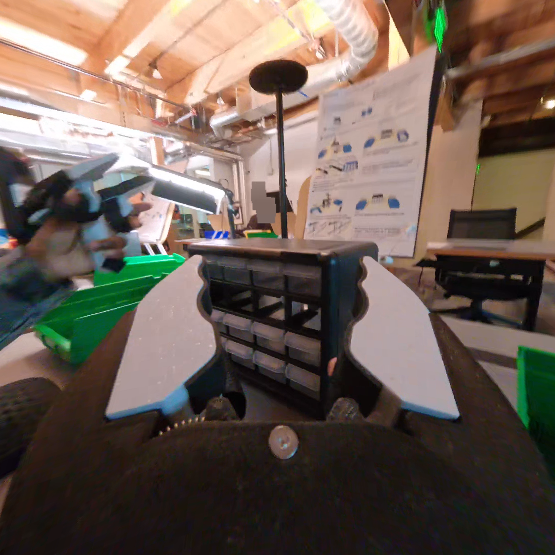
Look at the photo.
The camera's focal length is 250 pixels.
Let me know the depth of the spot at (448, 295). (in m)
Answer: 1.90
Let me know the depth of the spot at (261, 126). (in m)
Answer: 4.41
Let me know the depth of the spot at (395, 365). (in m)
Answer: 0.07
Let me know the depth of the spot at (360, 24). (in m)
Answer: 2.20
